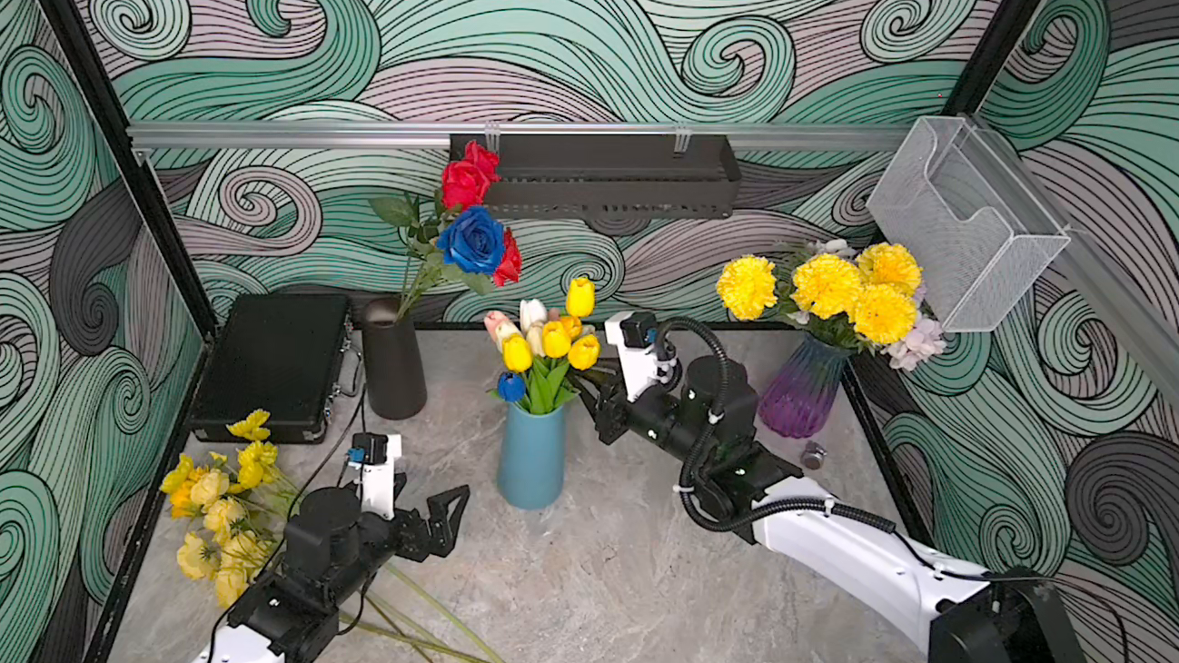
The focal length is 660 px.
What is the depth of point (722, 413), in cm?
60.6
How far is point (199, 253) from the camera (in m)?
1.16
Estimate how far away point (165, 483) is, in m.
0.92
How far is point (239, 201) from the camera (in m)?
1.08
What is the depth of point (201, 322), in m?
1.24
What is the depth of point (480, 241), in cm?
70.5
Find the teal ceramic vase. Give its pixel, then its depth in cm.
(532, 442), 87.3 cm
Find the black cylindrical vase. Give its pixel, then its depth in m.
(391, 340), 0.980 m
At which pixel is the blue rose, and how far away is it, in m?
(474, 242), 0.704 m
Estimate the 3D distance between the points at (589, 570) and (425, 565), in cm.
23.3
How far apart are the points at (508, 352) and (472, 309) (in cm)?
51.2
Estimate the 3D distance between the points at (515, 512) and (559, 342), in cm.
34.8
